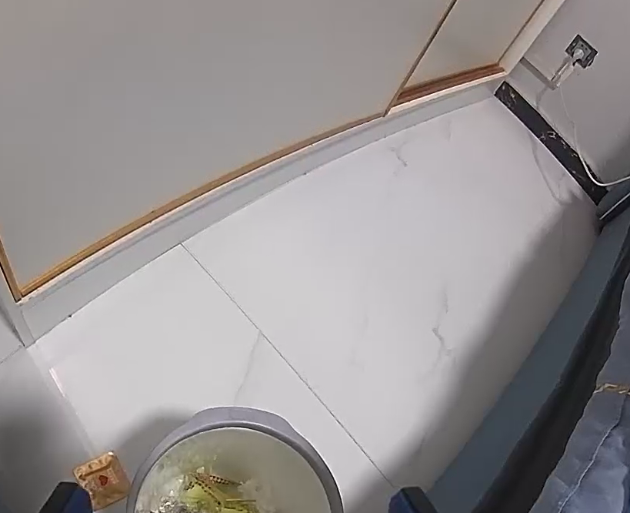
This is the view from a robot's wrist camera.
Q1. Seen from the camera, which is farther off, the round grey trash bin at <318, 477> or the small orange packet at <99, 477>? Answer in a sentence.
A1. The small orange packet is further away.

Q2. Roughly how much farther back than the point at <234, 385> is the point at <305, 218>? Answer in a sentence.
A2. My estimate is 22.0 centimeters.

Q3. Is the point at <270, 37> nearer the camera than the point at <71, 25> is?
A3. No.

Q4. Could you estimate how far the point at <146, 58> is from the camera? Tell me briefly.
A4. Around 39.9 centimeters.

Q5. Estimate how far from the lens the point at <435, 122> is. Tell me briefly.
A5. 124.6 centimeters or so.

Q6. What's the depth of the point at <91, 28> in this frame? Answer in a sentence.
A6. The point at <91, 28> sits about 32.3 centimeters away.

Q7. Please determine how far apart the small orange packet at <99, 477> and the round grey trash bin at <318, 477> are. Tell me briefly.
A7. Roughly 31.0 centimeters.

